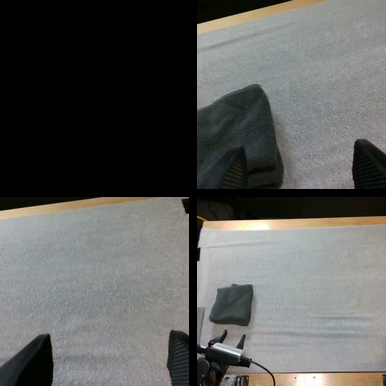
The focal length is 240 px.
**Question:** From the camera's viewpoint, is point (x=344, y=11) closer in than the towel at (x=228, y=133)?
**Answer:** no

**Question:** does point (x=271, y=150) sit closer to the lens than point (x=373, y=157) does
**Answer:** no

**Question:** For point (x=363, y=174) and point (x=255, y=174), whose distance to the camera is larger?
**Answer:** point (x=255, y=174)

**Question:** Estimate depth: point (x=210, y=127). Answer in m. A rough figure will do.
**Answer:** 0.31 m

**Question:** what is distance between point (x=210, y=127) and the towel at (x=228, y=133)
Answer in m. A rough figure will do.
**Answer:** 0.03 m

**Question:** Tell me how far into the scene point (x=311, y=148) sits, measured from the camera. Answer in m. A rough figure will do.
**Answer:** 0.32 m

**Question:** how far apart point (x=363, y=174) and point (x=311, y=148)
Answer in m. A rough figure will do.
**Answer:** 0.23 m

